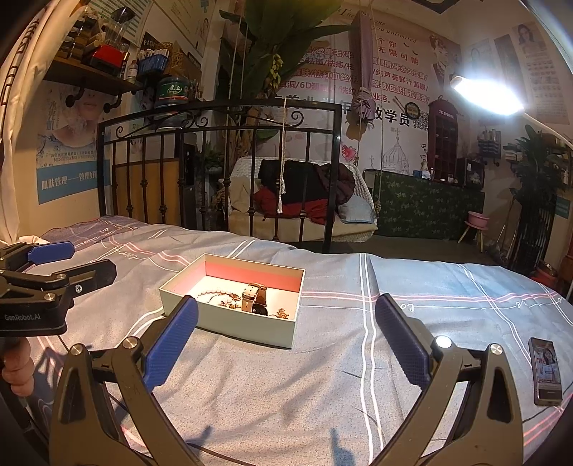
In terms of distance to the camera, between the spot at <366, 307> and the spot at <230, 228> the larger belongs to the spot at <230, 228>.
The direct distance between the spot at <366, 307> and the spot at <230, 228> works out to 1.22 m.
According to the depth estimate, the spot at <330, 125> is 2.46 m from the camera.
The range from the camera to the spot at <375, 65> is 2.18 m.
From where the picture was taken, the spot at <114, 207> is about 0.97 m away.
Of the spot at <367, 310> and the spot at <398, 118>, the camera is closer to the spot at <367, 310>.
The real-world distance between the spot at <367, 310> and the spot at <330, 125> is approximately 2.60 m.
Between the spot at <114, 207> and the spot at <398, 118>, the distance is 3.15 m.
